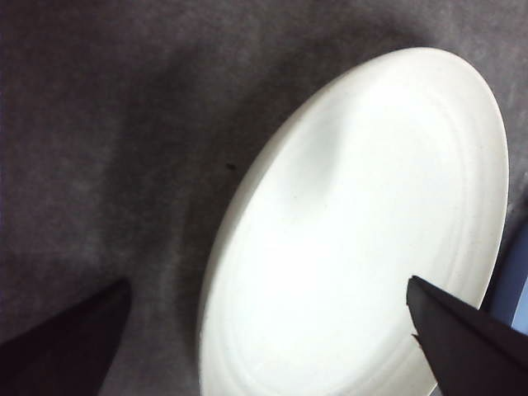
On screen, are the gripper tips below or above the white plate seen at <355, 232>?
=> below
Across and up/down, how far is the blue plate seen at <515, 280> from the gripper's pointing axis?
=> right 18.9 centimeters, down 9.1 centimeters
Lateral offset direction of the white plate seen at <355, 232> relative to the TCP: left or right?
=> right
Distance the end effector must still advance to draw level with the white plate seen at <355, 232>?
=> 6.2 centimeters
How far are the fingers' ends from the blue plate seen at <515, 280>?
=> 25.5 centimeters
